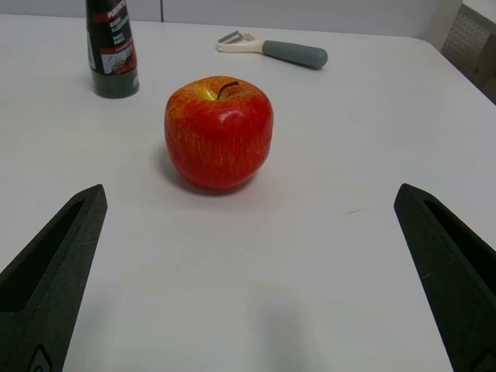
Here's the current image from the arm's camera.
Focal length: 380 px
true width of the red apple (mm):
73
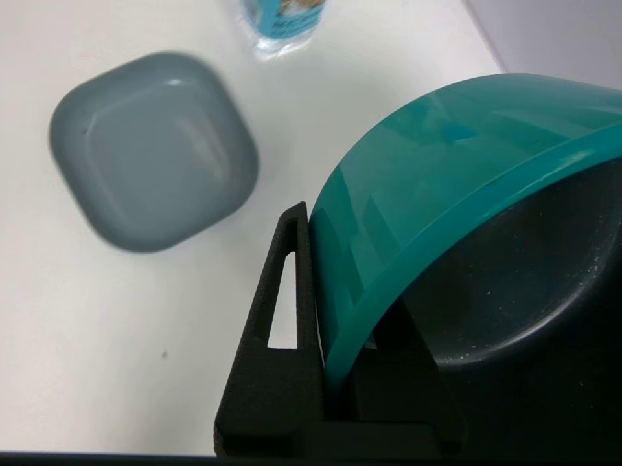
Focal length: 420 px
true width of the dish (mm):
144
